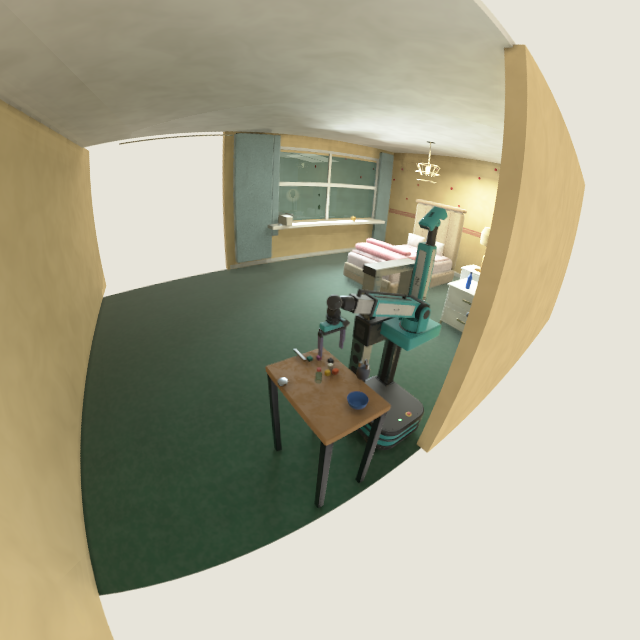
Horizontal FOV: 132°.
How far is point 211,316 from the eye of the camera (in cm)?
357.7

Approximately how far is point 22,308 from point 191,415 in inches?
64.53

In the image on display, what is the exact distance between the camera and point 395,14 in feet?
2.197

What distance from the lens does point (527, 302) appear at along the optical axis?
1908mm

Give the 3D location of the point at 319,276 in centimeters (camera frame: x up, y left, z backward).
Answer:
(80.2, 0.9, -508.5)

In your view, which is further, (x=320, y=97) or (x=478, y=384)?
(x=320, y=97)

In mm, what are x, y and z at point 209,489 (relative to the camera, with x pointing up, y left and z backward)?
(-1142, 745, -1530)

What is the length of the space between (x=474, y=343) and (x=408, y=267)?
624mm

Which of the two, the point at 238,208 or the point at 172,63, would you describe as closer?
the point at 172,63

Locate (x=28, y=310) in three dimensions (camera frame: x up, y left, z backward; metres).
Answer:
(0.070, 2.139, -1.230)

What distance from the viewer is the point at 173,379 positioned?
244.4 cm

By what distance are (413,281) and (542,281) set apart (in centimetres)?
162.7

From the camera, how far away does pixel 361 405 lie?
1.283m

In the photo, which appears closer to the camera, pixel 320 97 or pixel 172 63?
pixel 172 63

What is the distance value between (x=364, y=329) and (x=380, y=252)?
2973 mm

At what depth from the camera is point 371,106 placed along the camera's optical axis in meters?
2.365

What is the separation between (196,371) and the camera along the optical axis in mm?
2587

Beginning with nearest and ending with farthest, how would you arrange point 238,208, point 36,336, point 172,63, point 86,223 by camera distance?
point 172,63 → point 36,336 → point 86,223 → point 238,208

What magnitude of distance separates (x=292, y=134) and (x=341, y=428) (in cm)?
539.6

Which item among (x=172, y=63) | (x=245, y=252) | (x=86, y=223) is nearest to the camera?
(x=172, y=63)

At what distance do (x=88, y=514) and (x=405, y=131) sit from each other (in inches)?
220.25

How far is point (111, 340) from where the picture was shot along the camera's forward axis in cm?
288.5

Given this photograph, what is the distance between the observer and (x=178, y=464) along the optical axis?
65.21 inches
